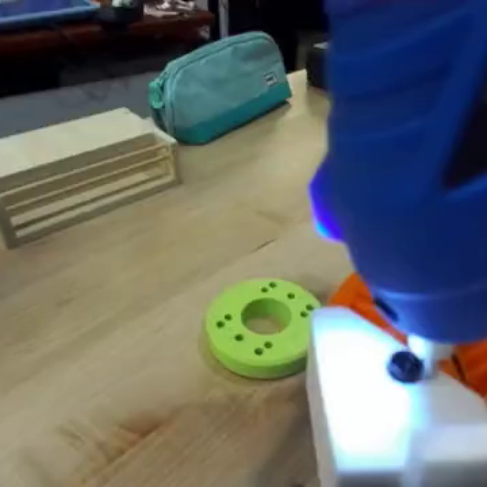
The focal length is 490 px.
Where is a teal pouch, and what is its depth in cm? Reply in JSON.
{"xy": [222, 83], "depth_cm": 63.2}
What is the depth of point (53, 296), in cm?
39.8
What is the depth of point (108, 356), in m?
0.354
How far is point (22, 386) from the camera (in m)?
0.331
